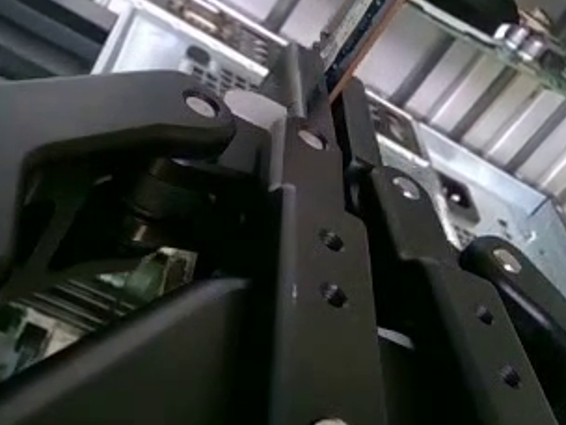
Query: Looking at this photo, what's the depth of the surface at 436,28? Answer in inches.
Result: Around 14 in.
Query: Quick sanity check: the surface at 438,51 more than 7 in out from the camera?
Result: Yes.
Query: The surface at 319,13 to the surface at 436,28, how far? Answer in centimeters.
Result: Around 6 cm.
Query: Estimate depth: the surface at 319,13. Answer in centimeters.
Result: Around 35 cm.
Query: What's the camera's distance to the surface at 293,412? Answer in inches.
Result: Around 3 in.
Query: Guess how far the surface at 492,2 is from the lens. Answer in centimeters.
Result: Around 28 cm.
